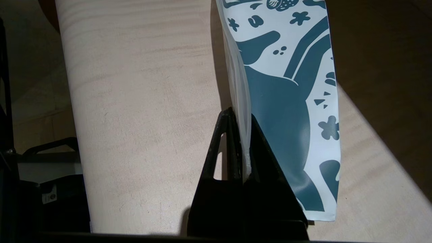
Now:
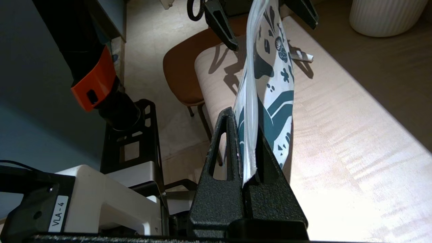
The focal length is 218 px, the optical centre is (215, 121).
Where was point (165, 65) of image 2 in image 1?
out of view
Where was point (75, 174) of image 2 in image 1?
out of view
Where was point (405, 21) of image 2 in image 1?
out of view
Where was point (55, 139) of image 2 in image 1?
out of view
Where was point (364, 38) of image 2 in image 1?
out of view
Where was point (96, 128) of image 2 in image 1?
out of view
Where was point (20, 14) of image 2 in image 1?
out of view
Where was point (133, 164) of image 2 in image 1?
out of view
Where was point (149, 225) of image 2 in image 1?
out of view
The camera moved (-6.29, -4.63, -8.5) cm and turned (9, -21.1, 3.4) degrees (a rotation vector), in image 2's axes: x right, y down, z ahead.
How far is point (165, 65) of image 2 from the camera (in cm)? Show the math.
In image 1: out of view, so can't triangulate
Depth: about 98.8 cm
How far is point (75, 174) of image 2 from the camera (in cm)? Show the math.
In image 1: out of view, so can't triangulate
Depth: about 27.3 cm
